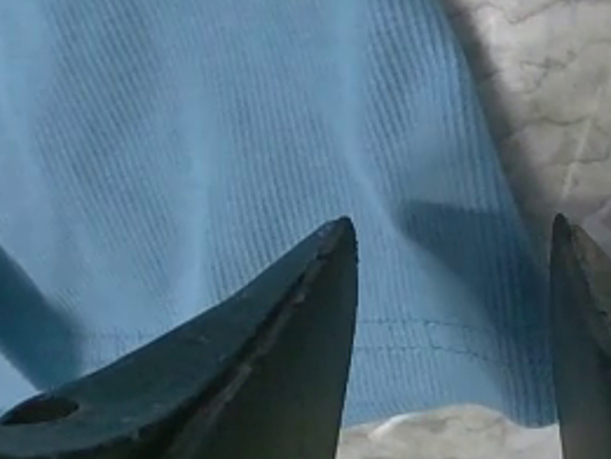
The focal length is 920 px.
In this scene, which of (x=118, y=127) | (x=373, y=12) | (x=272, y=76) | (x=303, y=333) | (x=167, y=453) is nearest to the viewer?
(x=167, y=453)

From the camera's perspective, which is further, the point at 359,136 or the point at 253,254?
the point at 253,254

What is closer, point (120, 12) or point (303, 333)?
point (303, 333)

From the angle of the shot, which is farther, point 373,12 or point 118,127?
point 118,127

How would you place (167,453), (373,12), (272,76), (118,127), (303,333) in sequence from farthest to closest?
1. (118,127)
2. (272,76)
3. (373,12)
4. (303,333)
5. (167,453)

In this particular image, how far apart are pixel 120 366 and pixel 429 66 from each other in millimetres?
74

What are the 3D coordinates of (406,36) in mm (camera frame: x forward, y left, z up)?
(146, -16, 31)

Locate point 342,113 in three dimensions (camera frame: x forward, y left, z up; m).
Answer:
(0.162, -0.007, 0.020)

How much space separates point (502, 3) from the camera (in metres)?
0.142

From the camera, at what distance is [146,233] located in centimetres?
19.9

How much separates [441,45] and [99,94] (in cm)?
7.6

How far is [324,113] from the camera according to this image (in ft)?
0.544

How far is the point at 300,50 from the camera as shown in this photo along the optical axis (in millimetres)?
164

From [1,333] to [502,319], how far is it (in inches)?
4.69

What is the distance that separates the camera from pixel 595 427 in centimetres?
8.8

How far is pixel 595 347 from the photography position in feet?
0.298

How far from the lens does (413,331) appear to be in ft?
0.566

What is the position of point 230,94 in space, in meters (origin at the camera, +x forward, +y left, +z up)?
(0.176, 0.014, 0.025)

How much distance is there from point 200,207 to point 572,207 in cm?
7.6

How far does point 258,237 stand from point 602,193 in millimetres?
69

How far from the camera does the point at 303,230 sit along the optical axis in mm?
179

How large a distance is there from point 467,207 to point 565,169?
1.8cm

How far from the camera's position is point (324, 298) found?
12.7 centimetres
